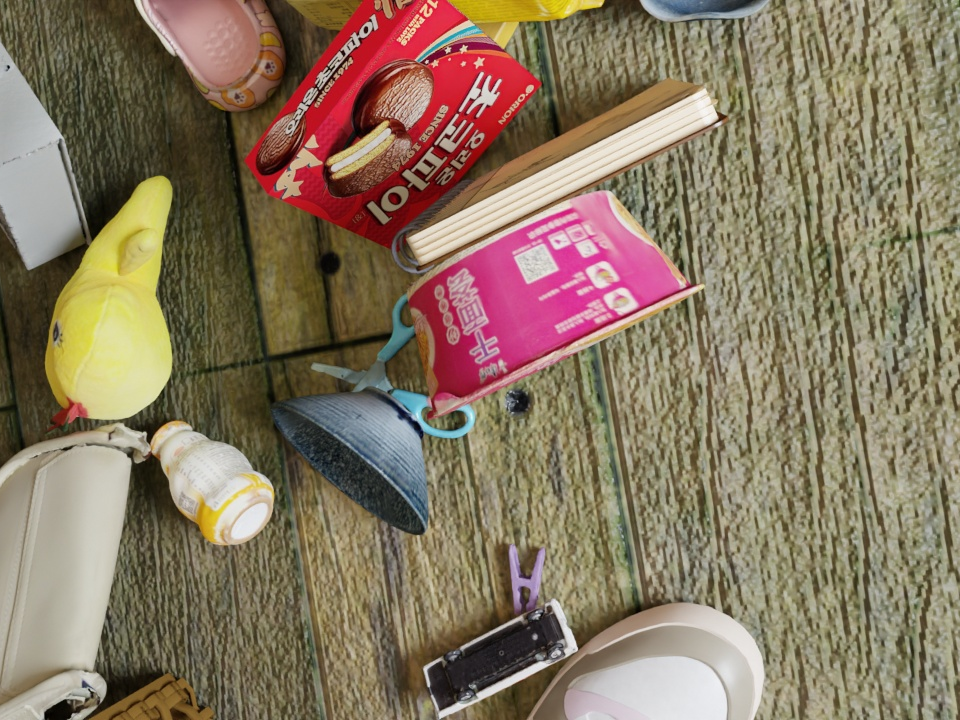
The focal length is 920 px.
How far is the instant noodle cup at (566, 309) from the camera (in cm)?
54.9
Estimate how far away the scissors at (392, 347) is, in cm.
67.2
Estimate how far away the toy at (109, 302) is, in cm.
70.4
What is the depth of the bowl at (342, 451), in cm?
63.7
